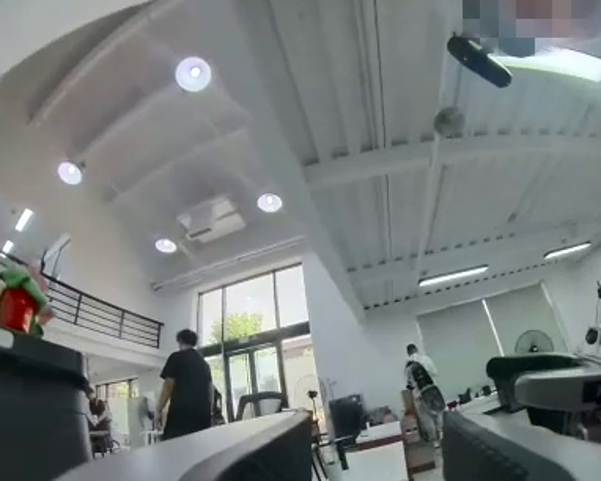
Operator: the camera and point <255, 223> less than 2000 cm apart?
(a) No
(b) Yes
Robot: (b) Yes
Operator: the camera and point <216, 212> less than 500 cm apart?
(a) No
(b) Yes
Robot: (a) No
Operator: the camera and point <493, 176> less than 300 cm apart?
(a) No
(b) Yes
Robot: (b) Yes
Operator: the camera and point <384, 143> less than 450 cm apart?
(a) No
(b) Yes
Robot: (b) Yes
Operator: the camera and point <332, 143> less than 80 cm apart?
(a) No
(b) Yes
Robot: (a) No
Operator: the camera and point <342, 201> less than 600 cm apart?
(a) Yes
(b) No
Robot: (a) Yes
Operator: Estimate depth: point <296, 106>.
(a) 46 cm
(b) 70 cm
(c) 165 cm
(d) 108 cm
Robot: (c) 165 cm
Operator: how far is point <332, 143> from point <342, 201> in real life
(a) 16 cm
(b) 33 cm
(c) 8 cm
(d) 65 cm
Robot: (d) 65 cm
